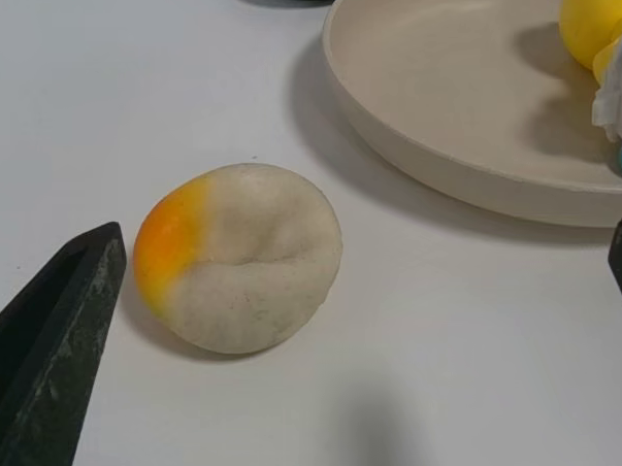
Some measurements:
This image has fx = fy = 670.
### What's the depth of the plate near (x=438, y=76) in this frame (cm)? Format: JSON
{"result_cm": 32.4}

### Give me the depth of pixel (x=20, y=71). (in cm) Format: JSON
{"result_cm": 34.7}

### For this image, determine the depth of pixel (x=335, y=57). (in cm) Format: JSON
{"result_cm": 31.5}

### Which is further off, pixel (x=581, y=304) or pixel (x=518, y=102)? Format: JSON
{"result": "pixel (x=518, y=102)"}

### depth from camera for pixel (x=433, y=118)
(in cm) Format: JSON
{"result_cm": 30.2}

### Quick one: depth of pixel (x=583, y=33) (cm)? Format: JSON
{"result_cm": 29.7}

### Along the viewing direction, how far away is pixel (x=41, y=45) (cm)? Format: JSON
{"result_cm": 36.5}

